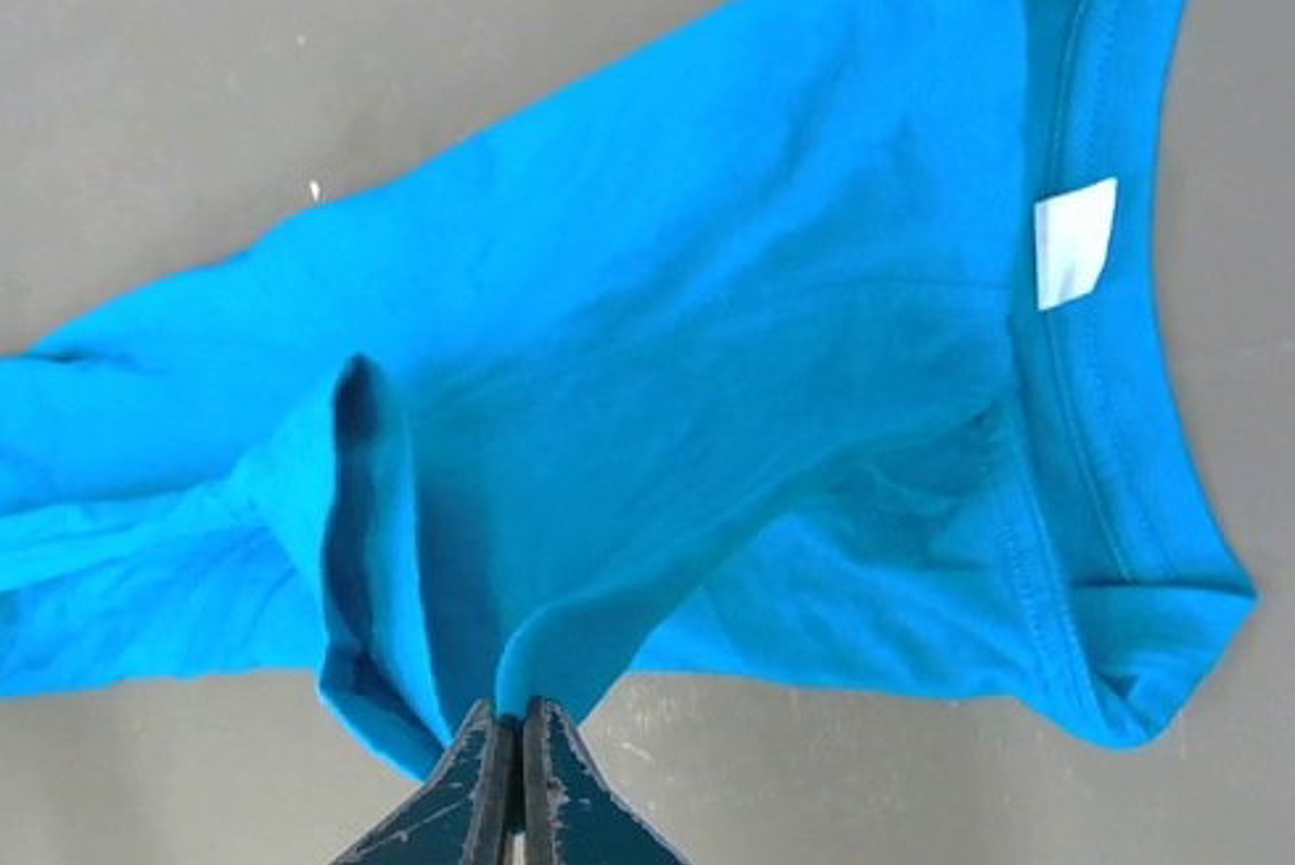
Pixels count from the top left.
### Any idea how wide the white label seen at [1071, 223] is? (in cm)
1.6 cm

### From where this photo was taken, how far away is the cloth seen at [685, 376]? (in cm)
30.0 cm

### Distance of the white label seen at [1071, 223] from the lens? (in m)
0.240 m

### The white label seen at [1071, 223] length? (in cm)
2.5 cm

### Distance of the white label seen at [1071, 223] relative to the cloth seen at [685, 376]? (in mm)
105 mm

